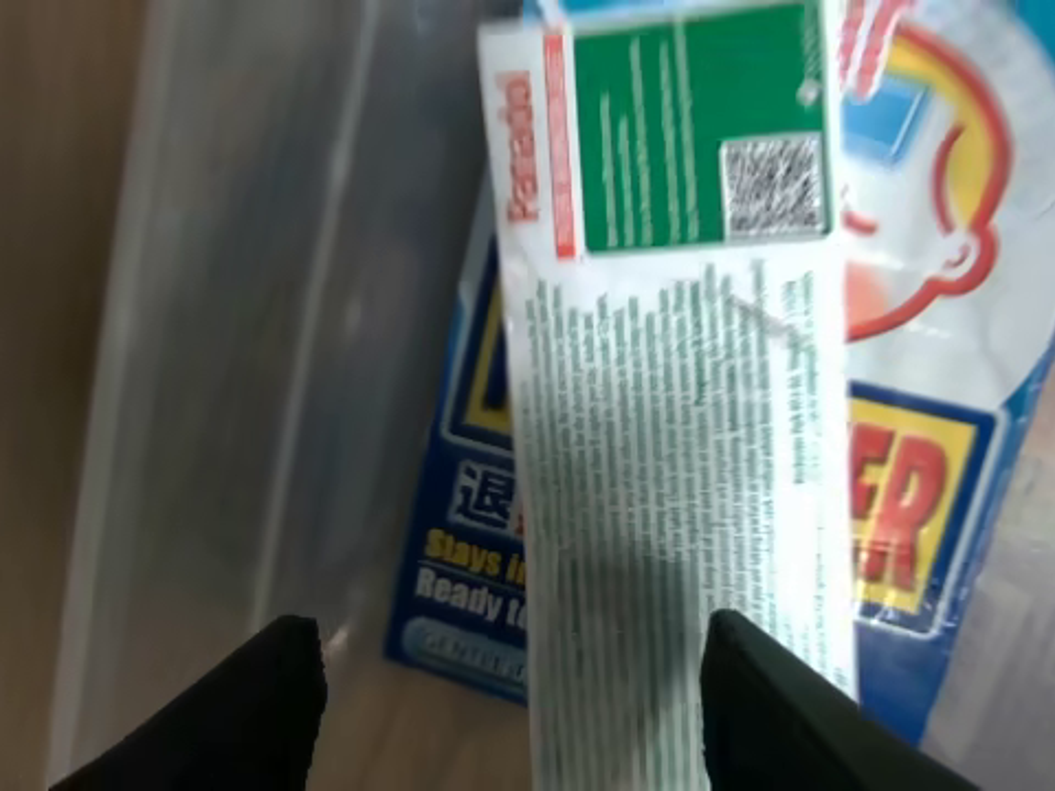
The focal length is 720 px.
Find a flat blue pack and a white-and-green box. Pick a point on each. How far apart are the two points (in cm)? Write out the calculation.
Flat blue pack: pixel (928, 528), depth ~ 12.2 cm
White-and-green box: pixel (667, 440), depth ~ 10.3 cm
Gap in the image plane ~ 5.2 cm
Depth gap = 12.2 - 10.3 = 1.9 cm
Distance = sqrt(gap in the image plane**2 + depth gap**2) = sqrt(5.2**2 + 1.9**2) = 5.5 cm
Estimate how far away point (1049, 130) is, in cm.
11.3
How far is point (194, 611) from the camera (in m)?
0.201
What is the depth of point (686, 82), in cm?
10.0
